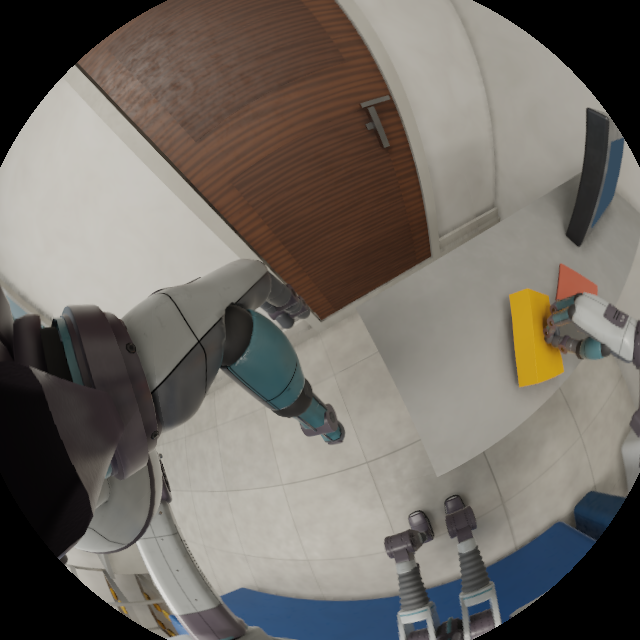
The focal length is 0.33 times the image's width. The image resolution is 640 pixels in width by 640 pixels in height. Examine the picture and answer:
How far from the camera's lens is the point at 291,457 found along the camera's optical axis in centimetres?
118.9

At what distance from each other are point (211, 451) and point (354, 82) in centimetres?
258.8

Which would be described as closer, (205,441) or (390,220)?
(390,220)

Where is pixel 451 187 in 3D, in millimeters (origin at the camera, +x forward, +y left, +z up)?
(985, -829, 835)

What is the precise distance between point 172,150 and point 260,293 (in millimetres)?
884

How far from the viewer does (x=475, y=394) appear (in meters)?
0.289

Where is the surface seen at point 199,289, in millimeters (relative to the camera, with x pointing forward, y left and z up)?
(82, 52, 13)

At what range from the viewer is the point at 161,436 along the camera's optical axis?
1.911 meters

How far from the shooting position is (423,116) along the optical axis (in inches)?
24.71

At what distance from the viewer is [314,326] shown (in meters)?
1.499

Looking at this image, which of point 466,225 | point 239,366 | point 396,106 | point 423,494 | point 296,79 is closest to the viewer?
point 239,366

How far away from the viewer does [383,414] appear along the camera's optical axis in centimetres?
109.2

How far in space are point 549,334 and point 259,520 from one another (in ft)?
5.945

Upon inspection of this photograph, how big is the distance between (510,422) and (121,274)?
5.205 ft

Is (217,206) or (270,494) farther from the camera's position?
(270,494)

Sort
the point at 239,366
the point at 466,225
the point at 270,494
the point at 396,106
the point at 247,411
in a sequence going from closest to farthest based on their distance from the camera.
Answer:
the point at 239,366 → the point at 396,106 → the point at 270,494 → the point at 466,225 → the point at 247,411

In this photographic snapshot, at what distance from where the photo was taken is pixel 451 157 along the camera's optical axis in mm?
823

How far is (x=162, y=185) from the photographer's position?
1.994ft

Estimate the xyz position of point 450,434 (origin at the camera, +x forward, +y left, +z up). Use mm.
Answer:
(279, -221, -194)

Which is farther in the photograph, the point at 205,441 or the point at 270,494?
the point at 205,441

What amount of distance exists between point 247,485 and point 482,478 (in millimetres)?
1533

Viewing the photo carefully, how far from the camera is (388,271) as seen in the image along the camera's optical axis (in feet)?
4.301

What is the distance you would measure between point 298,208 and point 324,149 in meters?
0.291
